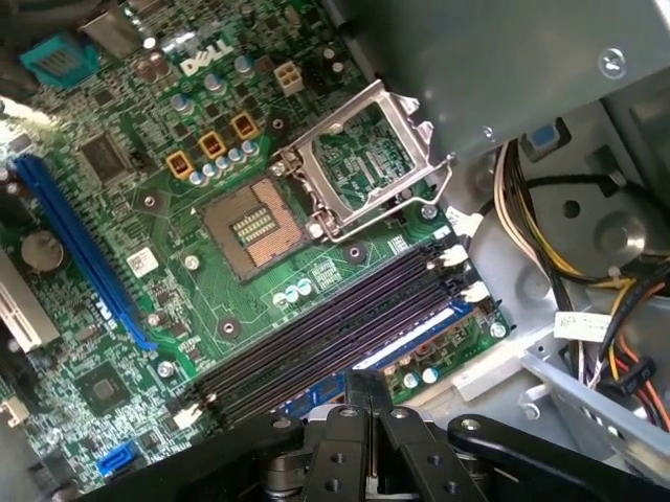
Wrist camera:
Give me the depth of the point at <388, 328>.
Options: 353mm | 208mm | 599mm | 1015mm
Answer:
208mm
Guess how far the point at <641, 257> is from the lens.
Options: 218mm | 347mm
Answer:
218mm
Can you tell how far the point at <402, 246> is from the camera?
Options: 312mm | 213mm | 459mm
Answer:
213mm
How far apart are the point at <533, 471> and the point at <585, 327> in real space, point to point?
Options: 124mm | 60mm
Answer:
124mm
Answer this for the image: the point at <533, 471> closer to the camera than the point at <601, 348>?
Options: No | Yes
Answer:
Yes
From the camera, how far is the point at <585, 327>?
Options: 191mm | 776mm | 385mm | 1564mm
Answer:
191mm
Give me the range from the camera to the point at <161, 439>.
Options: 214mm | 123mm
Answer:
214mm
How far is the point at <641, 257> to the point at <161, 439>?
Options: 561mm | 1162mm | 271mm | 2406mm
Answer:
271mm
